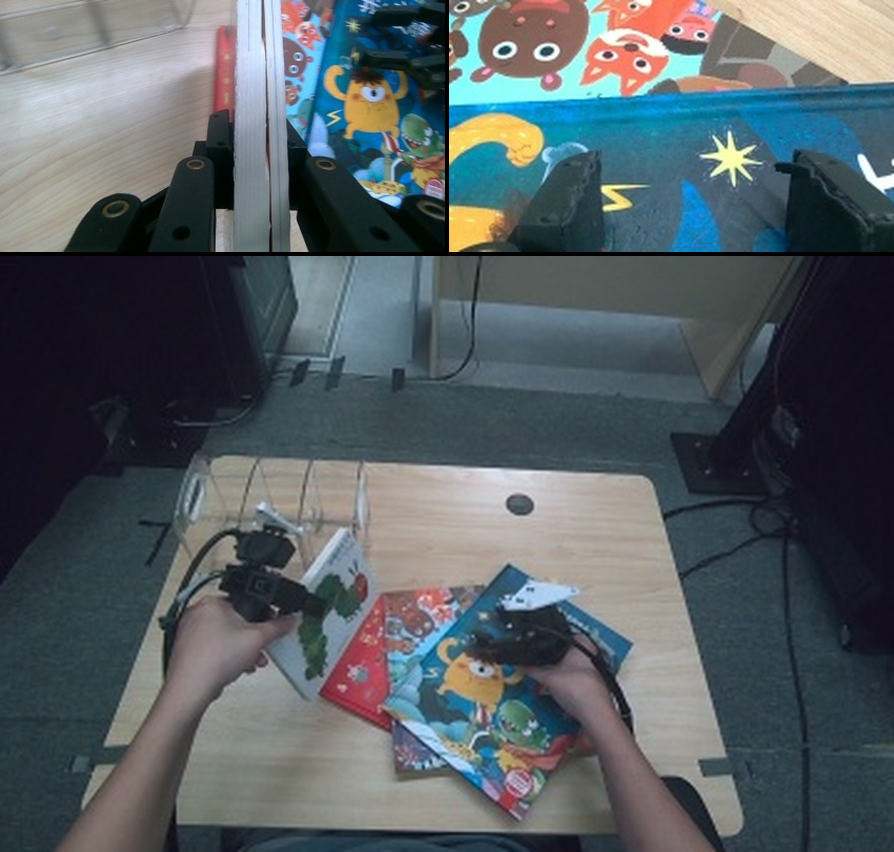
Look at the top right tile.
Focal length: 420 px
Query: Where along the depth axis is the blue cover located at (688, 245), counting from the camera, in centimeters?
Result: 10.5 centimeters
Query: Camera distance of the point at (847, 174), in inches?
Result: 3.2 inches
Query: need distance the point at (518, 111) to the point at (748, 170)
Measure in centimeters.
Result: 7.3 centimeters
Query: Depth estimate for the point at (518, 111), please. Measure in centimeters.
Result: 13.0 centimeters
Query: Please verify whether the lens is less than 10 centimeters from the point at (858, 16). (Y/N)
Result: N
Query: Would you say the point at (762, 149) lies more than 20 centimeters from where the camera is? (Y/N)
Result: N
